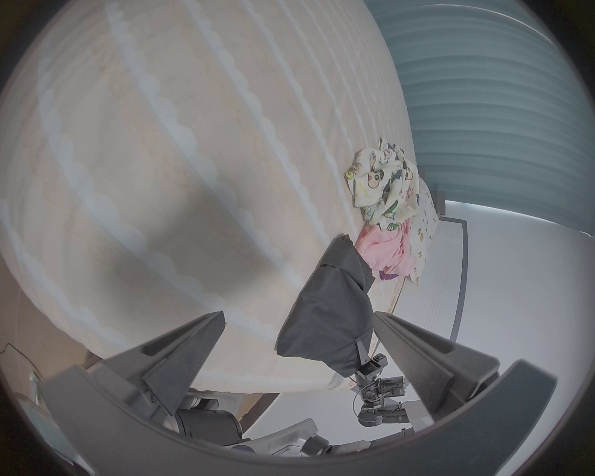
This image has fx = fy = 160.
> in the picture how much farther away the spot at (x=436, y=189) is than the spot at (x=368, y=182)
Measured from the camera, the spot at (x=436, y=189) sits behind the spot at (x=368, y=182) by 997 millimetres.
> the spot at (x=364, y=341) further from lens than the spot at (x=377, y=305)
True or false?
False.
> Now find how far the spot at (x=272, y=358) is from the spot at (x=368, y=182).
The Euclidean distance from the spot at (x=368, y=182) to the spot at (x=272, y=358) measures 324 millimetres.
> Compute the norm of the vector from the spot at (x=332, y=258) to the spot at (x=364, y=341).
The spot at (x=332, y=258) and the spot at (x=364, y=341) sit about 280 millimetres from each other.
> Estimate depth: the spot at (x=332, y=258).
The z-distance from the camera to the spot at (x=332, y=258) is 244 millimetres.
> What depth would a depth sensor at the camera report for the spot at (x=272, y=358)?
The scene depth at the spot at (x=272, y=358) is 201 millimetres.
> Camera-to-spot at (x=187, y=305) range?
The spot at (x=187, y=305) appears at a camera distance of 114 millimetres.
